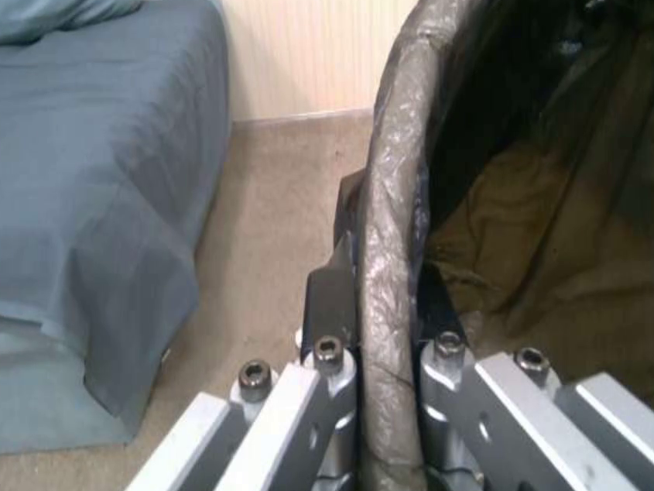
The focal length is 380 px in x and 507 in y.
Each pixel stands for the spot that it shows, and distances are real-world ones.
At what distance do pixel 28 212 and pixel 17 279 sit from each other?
0.051 m

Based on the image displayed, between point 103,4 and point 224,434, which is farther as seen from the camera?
point 103,4

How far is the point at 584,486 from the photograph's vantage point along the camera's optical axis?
0.060 meters

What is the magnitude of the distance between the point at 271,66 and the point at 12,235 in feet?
2.645

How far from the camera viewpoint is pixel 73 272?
0.345 metres

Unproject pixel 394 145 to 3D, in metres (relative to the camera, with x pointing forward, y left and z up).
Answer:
(0.108, -0.020, 0.021)

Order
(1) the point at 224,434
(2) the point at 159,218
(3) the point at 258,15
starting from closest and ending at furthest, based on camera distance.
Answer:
1. (1) the point at 224,434
2. (2) the point at 159,218
3. (3) the point at 258,15

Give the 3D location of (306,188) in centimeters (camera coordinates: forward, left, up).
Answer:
(90.5, 4.7, 10.1)

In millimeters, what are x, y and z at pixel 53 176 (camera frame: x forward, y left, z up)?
(388, 278, 53)

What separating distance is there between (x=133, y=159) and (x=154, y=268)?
0.101m

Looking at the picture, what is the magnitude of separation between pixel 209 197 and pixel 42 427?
1.139 feet

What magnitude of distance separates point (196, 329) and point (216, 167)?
0.233 m

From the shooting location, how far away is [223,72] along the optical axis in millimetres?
860

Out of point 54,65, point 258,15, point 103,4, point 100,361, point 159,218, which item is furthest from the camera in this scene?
point 258,15

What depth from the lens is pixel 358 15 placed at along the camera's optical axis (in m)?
0.985

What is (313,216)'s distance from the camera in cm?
83.5

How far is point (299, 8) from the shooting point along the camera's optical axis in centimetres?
97.5

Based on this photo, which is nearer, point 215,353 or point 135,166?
point 135,166

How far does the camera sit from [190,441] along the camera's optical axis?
0.078 m

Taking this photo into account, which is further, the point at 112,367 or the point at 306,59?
the point at 306,59

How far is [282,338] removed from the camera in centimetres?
63.6

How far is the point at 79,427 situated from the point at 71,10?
0.601 m

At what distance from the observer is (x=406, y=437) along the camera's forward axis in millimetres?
92
